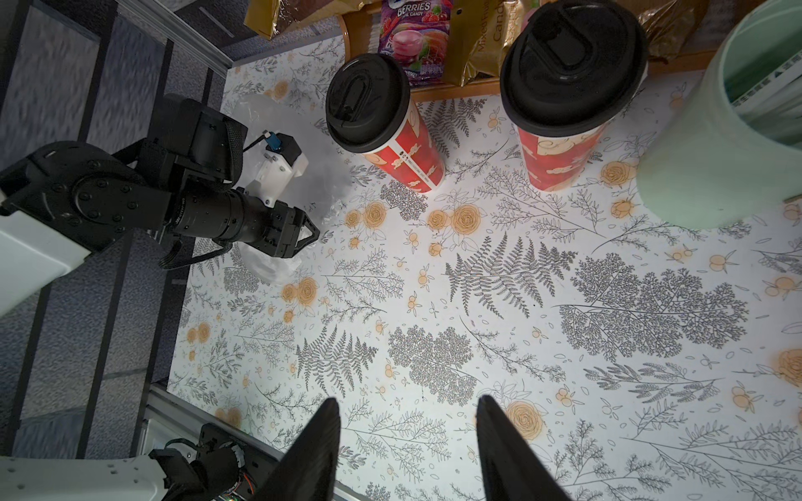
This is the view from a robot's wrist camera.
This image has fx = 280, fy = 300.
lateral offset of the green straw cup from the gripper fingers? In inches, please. Right: 8.8in
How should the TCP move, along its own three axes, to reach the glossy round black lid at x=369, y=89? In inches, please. Left: 1.4in, then up: 3.9in, then forward: 8.8in
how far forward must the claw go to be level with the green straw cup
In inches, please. 5.8in
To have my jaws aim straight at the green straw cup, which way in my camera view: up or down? Up
